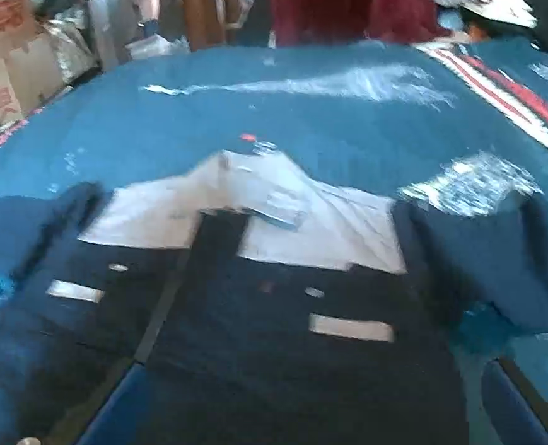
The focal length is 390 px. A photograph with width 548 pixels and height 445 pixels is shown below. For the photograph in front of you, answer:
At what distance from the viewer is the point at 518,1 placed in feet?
3.503

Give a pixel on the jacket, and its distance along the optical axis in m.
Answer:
(267, 360), 0.328 m

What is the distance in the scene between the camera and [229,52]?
1.242 meters

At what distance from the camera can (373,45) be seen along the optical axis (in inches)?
48.38

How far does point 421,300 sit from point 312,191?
9.18 inches

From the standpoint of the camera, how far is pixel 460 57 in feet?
3.495

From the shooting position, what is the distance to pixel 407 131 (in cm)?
65.6

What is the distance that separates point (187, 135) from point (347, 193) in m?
0.346

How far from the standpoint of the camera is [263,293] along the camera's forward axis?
39.4 cm

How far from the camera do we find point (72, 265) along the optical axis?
1.456ft

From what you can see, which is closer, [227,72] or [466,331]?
[466,331]

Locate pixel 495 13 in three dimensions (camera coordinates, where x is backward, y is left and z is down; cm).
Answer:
(-113.0, -80.1, -81.6)

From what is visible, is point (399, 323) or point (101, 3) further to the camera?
point (101, 3)

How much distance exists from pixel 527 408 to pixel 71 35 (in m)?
2.468

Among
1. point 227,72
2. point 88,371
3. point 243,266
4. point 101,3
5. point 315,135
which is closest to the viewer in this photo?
point 88,371

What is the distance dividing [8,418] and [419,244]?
486 mm

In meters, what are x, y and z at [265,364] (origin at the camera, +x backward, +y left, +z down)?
(-0.326, 0.009, 0.124)

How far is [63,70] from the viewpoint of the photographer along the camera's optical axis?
1779 millimetres
